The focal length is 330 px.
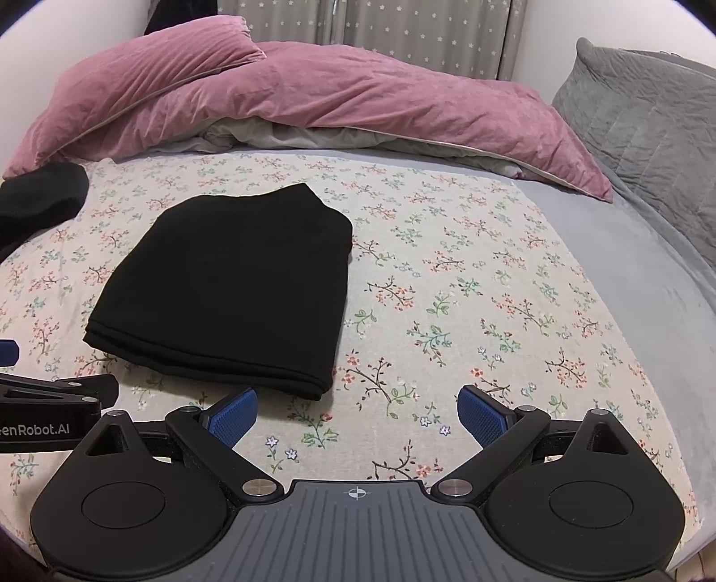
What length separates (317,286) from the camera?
0.319 metres

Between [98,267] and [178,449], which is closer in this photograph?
[178,449]

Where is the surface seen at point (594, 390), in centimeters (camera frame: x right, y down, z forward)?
(24.9, 8.6, 28.4)

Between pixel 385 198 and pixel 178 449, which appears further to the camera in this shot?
pixel 385 198

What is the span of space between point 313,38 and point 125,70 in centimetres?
167.1

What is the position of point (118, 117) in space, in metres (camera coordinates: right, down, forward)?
(-0.609, -0.481, 0.564)

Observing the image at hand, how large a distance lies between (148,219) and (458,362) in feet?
1.587

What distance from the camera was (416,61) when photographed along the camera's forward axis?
1778 mm

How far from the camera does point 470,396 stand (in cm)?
11.2

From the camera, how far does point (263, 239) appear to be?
34.6 centimetres

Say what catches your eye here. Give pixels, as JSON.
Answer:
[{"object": "grey pillow", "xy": [649, 103]}]

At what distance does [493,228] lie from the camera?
19.82 inches

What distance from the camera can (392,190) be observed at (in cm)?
56.2

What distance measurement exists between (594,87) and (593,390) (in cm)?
145.3

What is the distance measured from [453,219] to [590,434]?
48.3 cm

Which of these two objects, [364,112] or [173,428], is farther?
[364,112]

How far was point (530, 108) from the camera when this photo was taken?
0.738 metres

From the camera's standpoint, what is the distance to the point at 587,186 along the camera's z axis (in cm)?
74.2
